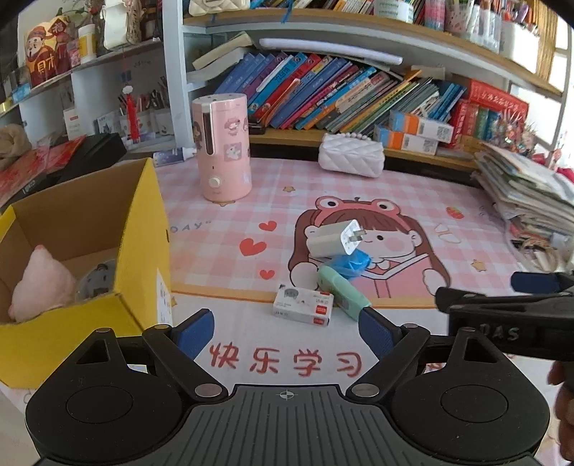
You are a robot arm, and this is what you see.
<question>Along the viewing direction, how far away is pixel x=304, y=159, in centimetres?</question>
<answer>Roughly 56.2 centimetres</answer>
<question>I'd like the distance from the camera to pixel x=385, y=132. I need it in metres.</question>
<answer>Roughly 0.508 metres</answer>
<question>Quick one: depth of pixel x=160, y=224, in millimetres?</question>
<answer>Roughly 285 millimetres</answer>
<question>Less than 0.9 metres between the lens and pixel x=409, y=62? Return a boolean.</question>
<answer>True</answer>
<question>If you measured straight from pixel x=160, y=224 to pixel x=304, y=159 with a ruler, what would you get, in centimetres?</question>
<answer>Roughly 37.1 centimetres</answer>
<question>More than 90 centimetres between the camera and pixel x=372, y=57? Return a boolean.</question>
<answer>False</answer>
